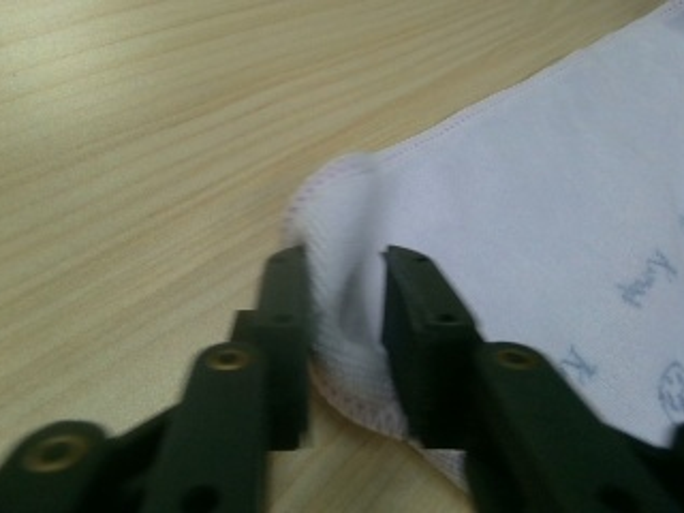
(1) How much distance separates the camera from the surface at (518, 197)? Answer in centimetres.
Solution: About 16.5 cm.
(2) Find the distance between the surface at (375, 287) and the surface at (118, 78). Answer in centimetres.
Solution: About 10.2 cm.
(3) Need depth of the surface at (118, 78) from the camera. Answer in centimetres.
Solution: About 13.7 cm.
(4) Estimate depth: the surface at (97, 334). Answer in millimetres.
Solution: About 100 mm.
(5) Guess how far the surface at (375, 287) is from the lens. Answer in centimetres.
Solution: About 11.2 cm.
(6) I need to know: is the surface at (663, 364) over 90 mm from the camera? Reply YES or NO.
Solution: YES.
